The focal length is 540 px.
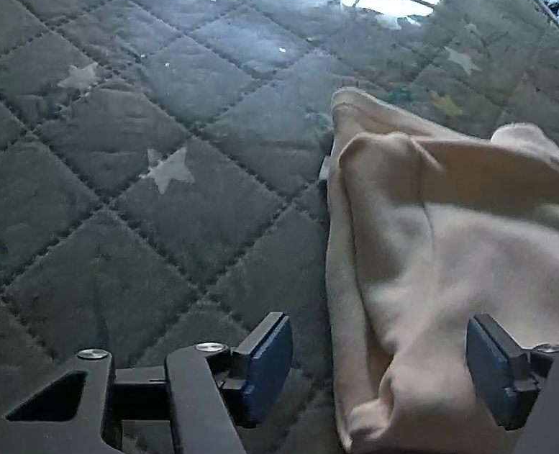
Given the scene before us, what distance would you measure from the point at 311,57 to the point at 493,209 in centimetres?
13.4

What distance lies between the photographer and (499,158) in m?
0.229

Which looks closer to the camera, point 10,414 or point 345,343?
point 10,414

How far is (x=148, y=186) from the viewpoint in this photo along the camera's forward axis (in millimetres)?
211

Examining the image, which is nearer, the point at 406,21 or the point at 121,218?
the point at 121,218

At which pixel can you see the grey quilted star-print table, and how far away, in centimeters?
(102, 137), 22.0 centimeters

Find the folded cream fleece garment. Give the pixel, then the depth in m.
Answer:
(528, 257), 0.200 m

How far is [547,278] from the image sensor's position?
0.639ft

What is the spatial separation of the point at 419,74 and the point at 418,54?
2.4 cm

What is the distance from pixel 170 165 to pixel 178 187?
0.039 feet

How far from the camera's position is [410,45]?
0.322 meters

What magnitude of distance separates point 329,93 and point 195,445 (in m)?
0.227

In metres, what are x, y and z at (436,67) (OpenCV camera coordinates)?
(0.096, -0.100, 0.313)

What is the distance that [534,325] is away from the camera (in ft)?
0.595

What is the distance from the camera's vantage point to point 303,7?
0.319m

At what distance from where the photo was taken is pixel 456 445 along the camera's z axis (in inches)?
5.86

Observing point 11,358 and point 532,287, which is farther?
point 532,287

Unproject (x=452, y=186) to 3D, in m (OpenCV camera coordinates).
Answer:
(0.074, -0.017, 0.220)

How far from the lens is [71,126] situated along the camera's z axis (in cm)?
22.1
